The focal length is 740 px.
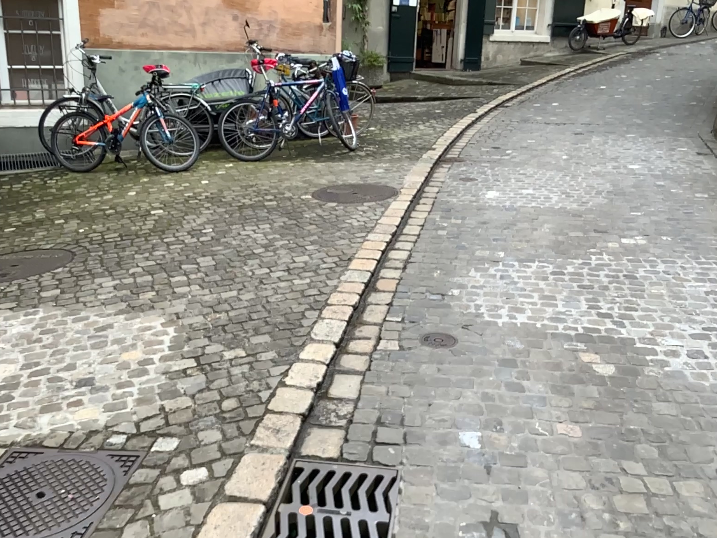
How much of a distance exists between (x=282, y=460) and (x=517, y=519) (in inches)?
31.3

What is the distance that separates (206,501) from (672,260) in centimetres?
328

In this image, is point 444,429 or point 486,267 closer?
point 444,429

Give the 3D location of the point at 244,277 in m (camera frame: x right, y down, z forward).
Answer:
(-0.64, 0.05, 4.17)

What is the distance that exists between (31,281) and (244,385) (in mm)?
2001

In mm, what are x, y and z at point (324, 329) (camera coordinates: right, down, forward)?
(-161, 285, 3465)

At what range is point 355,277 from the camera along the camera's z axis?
4.13 meters

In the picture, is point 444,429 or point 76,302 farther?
point 76,302

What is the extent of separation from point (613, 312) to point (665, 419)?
39.6 inches

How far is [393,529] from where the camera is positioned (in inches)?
87.4

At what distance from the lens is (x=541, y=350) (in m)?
3.34

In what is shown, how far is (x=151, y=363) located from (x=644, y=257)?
297cm

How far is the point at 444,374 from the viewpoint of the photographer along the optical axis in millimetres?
3125

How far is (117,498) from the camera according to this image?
2318 mm

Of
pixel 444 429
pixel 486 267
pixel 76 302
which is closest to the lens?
pixel 444 429

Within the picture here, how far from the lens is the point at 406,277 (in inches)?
165

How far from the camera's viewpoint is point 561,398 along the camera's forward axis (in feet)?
9.63

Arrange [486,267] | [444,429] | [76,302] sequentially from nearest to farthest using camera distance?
[444,429], [76,302], [486,267]

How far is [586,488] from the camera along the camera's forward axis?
7.88 feet

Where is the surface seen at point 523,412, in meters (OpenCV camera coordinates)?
(0.64, 0.55, 2.84)

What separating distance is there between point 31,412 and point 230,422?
811 millimetres

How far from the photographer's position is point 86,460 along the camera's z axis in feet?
8.30
